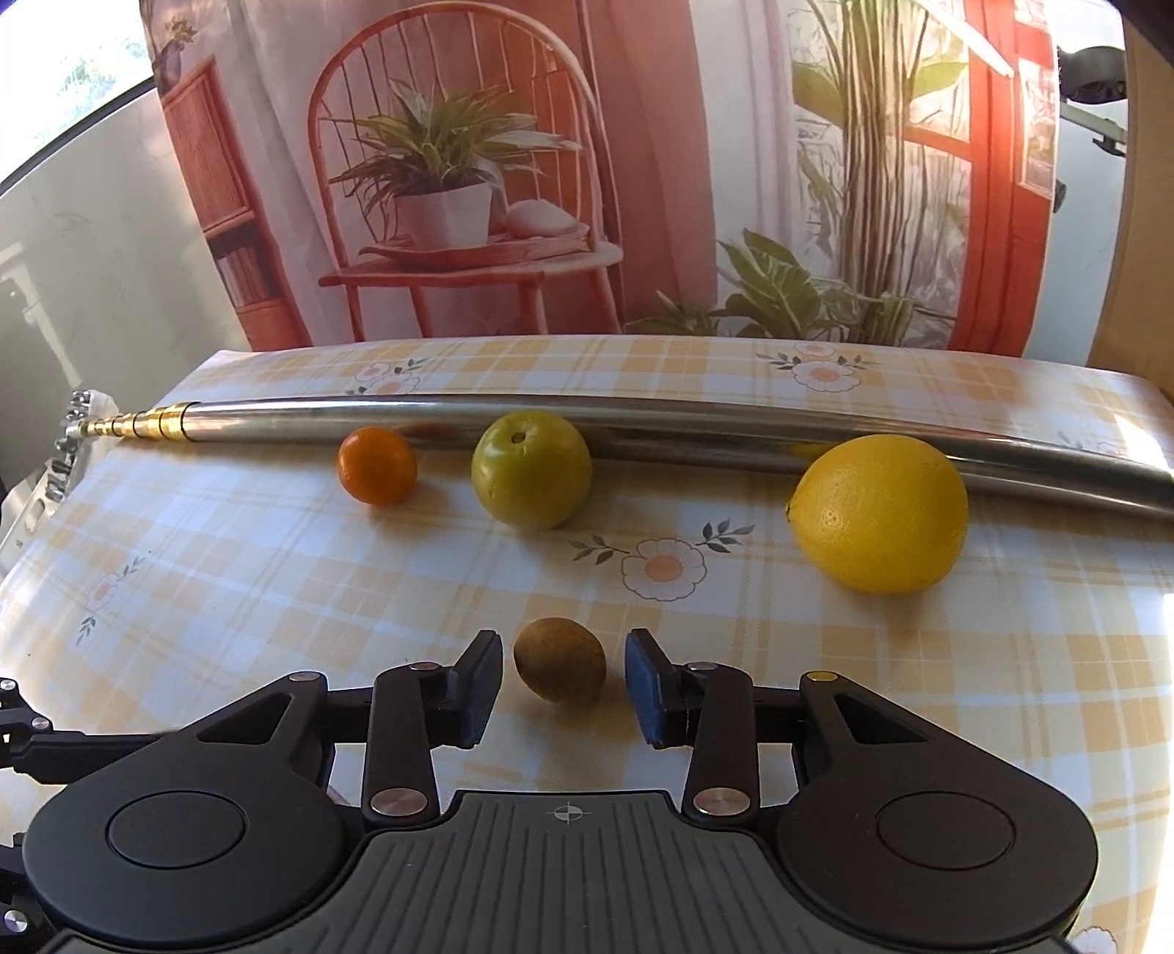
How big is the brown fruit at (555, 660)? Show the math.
True span ≈ 2.8 cm
Opposite edges: (514, 660), (606, 660)
Apparent span = 606 - 514 = 92 px
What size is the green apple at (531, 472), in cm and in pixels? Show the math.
True span ≈ 4.6 cm
Opposite edges: (531, 410), (531, 529)
Apparent span = 529 - 410 = 119 px
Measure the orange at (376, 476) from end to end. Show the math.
True span ≈ 3.6 cm
Opposite edges: (376, 427), (376, 505)
Apparent span = 505 - 427 = 78 px
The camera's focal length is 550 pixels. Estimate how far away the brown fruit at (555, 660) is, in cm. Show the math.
Distance from the camera = focal length × true span / apparent span = 550 × 2.8 / 92 = 16.7 cm
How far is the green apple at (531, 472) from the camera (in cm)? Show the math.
Distance from the camera = focal length × true span / apparent span = 550 × 4.6 / 119 = 21.3 cm
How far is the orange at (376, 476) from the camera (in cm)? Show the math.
Distance from the camera = focal length × true span / apparent span = 550 × 3.6 / 78 = 25.4 cm
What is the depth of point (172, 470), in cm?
32.7
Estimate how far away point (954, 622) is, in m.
0.155
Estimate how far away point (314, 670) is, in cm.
19.1
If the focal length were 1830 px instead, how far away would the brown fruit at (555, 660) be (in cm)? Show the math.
Distance from the camera = focal length × true span / apparent span = 1830 × 2.8 / 92 = 55.7 cm
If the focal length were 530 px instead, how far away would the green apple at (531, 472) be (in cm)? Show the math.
Distance from the camera = focal length × true span / apparent span = 530 × 4.6 / 119 = 20.5 cm
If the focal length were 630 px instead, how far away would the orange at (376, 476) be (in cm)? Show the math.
Distance from the camera = focal length × true span / apparent span = 630 × 3.6 / 78 = 29.1 cm
